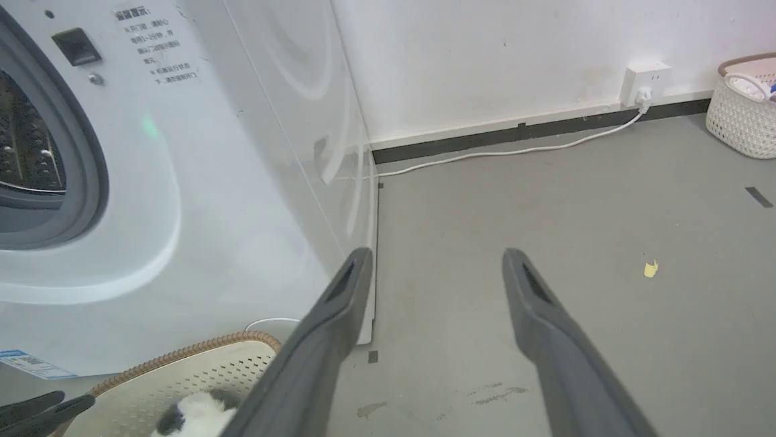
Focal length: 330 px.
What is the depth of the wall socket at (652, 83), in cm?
80.7
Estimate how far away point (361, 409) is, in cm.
48.8
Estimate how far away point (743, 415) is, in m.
0.412
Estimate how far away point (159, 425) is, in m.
0.410
